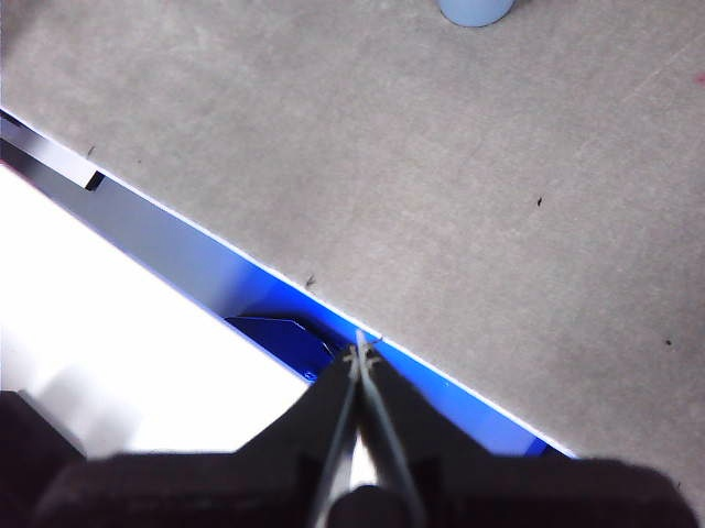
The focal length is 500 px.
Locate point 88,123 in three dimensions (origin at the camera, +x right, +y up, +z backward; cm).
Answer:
(-22.8, 11.6, -41.8)

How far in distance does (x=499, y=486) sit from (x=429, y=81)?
360 millimetres

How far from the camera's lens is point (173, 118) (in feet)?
1.325

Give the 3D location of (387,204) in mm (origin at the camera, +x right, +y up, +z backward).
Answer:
(18, 42, -352)

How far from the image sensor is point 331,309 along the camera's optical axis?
0.348 meters

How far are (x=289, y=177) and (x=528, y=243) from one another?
177 mm

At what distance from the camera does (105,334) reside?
0.378 m

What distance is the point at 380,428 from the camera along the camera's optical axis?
88 mm

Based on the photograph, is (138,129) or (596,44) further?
(138,129)

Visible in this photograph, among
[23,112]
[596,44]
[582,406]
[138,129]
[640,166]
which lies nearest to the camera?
[582,406]

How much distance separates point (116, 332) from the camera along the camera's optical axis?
1.237 ft

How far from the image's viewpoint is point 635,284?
0.306 metres

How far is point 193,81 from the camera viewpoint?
16.11 inches

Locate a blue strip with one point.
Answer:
[266, 290]

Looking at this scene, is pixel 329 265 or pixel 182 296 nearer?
pixel 329 265

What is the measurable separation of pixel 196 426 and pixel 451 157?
0.854 ft

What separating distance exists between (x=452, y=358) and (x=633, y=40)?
0.825 feet

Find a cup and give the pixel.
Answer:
(476, 12)

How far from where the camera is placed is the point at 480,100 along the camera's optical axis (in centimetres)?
35.6
